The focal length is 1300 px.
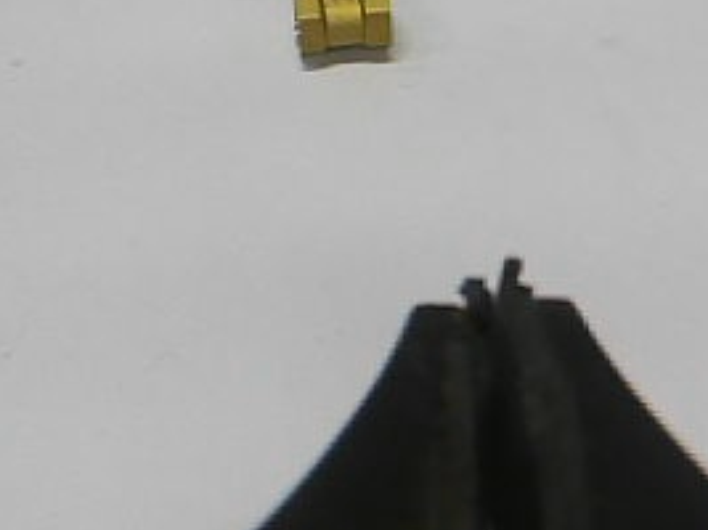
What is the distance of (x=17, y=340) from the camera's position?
399 millimetres

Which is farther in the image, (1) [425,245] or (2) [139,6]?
(2) [139,6]

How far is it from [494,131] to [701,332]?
0.103 meters

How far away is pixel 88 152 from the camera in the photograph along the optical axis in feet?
1.463

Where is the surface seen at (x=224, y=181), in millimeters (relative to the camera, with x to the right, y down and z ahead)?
(-43, -28, 436)

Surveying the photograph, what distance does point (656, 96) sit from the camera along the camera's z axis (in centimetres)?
45.6

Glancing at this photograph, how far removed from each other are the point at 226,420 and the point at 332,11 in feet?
0.510

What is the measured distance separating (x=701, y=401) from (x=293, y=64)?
0.625 feet

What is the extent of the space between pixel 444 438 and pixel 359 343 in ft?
0.980

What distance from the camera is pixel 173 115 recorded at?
17.94 inches

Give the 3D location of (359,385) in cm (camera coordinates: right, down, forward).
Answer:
(0.2, 3.4, 38.6)

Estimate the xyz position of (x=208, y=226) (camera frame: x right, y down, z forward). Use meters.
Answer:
(-0.046, -0.013, 0.424)

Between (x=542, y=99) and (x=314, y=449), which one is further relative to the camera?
(x=542, y=99)

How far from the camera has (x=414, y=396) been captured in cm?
10.4

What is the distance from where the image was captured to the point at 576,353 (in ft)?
0.351

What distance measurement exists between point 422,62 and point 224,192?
9.2 cm

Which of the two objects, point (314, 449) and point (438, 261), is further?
point (438, 261)

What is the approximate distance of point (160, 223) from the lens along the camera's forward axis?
42.6cm

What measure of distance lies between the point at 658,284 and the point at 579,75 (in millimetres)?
96

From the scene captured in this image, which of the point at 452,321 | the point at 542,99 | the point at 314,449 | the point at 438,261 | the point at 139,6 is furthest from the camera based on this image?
the point at 139,6

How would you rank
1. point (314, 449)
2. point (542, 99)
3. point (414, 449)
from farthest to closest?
1. point (542, 99)
2. point (314, 449)
3. point (414, 449)

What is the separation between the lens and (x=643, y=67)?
466 mm

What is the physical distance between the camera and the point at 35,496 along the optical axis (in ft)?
1.206
